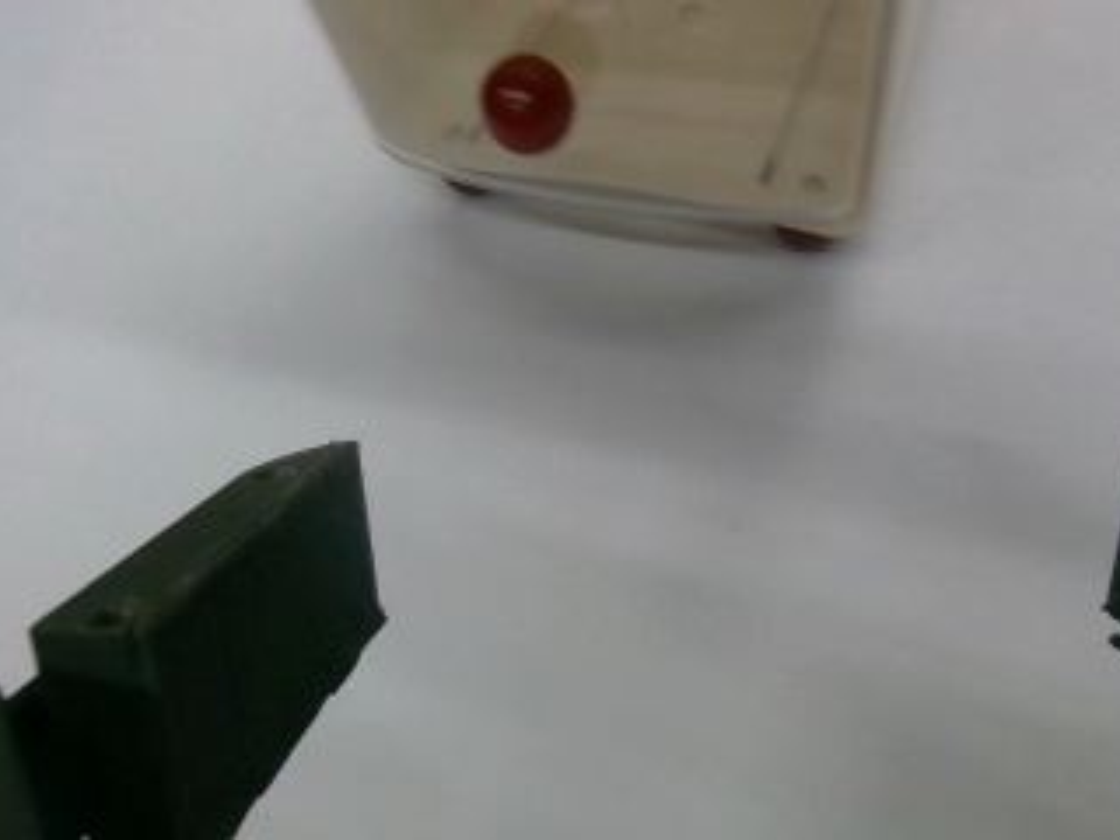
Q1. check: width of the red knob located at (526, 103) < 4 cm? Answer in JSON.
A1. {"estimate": true}

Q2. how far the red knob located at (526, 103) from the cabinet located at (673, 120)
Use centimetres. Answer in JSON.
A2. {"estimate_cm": 3.8}

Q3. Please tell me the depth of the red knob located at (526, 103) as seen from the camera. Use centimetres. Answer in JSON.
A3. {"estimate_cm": 17.6}

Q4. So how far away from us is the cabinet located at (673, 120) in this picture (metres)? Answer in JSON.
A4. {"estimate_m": 0.192}

